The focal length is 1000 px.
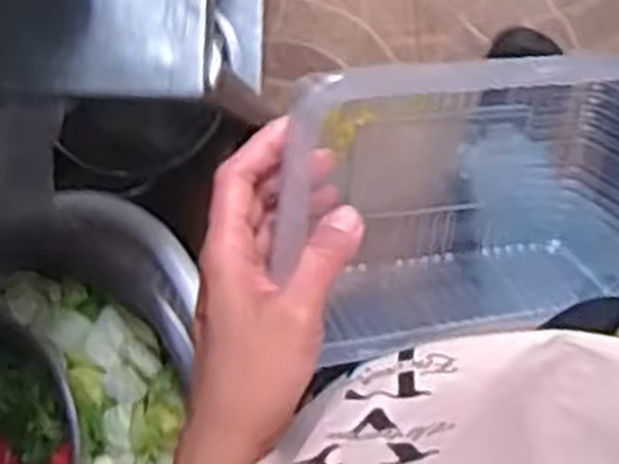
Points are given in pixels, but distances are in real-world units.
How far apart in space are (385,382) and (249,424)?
6.8 centimetres

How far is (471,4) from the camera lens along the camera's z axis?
129.1cm

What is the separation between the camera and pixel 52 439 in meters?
0.745

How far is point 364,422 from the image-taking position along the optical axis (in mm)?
398

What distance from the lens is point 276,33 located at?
1304 millimetres

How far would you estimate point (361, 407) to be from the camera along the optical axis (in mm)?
411

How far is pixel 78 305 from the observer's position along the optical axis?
776mm

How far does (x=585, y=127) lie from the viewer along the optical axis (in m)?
0.497

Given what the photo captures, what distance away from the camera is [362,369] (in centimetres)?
44.3

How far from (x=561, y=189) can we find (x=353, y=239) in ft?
0.495

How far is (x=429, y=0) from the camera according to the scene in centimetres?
129.7

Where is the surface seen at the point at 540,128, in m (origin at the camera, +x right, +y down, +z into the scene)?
(0.113, -0.052, 0.509)

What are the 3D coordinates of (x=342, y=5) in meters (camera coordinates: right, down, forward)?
(0.037, -0.287, 1.266)

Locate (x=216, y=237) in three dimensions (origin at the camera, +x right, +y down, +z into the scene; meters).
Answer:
(-0.040, 0.002, 0.413)

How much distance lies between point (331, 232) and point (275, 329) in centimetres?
4.8
